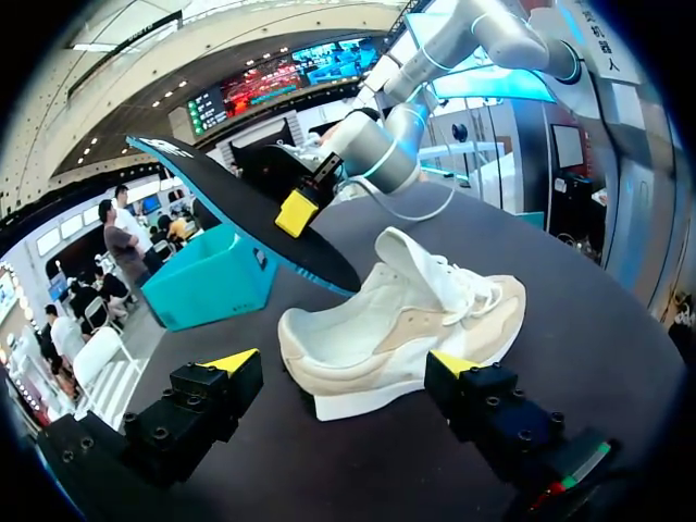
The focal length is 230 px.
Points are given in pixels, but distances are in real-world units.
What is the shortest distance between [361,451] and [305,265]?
0.186 meters

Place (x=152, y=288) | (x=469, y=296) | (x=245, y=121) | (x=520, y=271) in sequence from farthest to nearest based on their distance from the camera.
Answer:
(x=245, y=121), (x=152, y=288), (x=520, y=271), (x=469, y=296)

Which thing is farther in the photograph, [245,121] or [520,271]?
[245,121]

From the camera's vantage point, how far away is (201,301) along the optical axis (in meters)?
0.416

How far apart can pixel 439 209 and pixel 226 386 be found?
0.676m

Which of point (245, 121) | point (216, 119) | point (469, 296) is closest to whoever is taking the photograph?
point (469, 296)

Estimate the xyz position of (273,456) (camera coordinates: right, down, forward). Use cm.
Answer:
(-7.8, 20.6, 17.7)

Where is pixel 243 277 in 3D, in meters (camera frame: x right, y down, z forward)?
(-0.193, 0.022, 0.405)

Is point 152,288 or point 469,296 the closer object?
point 469,296

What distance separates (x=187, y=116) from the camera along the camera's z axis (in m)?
4.772

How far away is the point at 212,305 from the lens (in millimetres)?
423

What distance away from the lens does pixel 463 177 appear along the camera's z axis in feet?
11.652

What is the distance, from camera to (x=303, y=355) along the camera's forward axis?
17.8 cm

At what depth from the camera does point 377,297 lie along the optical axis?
0.234 m

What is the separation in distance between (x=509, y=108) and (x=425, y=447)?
2138mm

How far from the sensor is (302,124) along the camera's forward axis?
18.813ft

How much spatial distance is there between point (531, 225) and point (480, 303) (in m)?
0.413

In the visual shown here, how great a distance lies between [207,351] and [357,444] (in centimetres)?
32.7

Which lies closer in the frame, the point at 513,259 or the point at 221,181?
the point at 221,181

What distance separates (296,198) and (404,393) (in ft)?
0.713

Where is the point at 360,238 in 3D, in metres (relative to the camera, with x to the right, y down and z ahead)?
(0.040, -0.073, 0.603)

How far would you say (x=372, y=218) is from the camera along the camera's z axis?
71.9cm

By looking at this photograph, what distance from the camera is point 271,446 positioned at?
18.8 centimetres
